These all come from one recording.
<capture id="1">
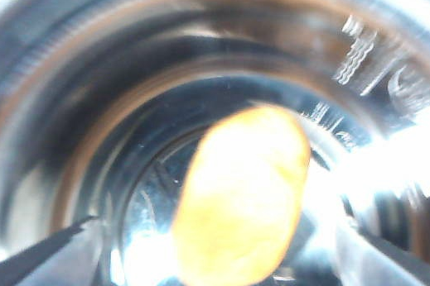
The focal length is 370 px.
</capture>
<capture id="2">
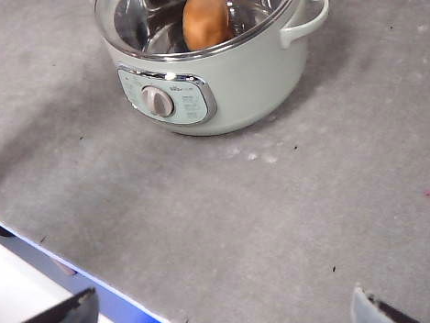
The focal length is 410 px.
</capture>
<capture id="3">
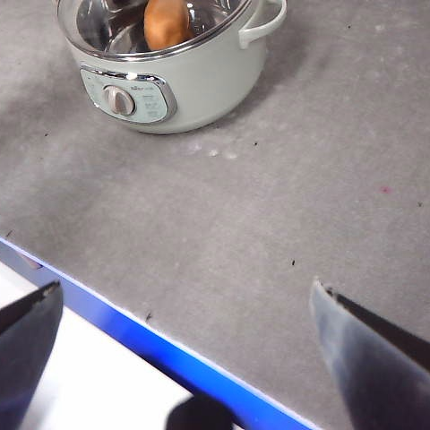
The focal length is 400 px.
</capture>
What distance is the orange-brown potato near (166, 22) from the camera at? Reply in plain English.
Close to 0.495 meters.
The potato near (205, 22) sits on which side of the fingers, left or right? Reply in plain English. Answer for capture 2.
Easy: left.
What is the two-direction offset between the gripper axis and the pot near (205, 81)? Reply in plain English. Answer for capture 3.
0.014 meters right and 0.047 meters up in the gripper frame.
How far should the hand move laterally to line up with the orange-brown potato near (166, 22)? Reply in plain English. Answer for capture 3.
Best guess: 0.032 meters left.
